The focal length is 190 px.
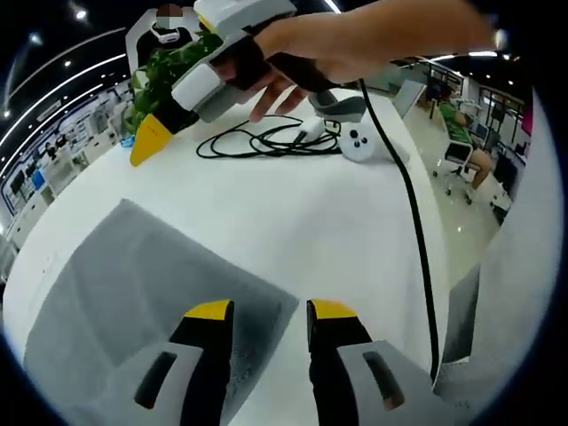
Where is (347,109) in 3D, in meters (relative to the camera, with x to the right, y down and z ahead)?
(0.166, -0.256, 0.380)

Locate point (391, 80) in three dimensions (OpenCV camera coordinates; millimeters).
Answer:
(3640, -4357, 4032)

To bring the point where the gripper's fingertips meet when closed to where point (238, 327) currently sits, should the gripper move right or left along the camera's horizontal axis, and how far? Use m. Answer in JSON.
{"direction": "left", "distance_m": 0.030}

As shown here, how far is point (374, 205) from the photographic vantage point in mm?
215

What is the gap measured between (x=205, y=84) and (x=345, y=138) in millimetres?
272

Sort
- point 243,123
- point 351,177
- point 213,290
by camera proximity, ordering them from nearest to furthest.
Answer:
point 213,290, point 351,177, point 243,123

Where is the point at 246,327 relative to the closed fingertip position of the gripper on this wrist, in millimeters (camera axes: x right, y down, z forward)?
(-23, 38, 4)

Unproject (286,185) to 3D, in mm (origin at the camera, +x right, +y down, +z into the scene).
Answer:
(10, -40, 253)

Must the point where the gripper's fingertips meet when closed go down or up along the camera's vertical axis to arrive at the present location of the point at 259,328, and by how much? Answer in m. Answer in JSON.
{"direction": "down", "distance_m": 0.038}

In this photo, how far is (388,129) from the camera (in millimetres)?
429

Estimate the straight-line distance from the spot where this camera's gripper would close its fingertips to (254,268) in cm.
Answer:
4.7

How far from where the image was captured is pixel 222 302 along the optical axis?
0.101 m

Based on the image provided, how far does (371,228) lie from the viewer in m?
0.191

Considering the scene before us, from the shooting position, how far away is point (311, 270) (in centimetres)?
16.3

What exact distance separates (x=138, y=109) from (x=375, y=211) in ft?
1.796

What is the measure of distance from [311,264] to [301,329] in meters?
0.061

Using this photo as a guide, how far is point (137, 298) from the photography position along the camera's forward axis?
14.0 centimetres

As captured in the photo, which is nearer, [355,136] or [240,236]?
[240,236]

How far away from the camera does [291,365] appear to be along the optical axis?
10.4cm

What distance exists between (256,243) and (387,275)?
13.4cm

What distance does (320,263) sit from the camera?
167mm

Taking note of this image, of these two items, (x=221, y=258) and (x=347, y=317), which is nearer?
(x=347, y=317)

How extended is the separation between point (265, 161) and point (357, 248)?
20.4 cm

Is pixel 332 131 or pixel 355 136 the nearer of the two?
pixel 355 136

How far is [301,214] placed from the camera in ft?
0.699

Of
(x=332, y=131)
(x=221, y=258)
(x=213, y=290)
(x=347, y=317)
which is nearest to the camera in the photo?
(x=347, y=317)

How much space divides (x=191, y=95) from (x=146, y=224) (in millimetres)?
208
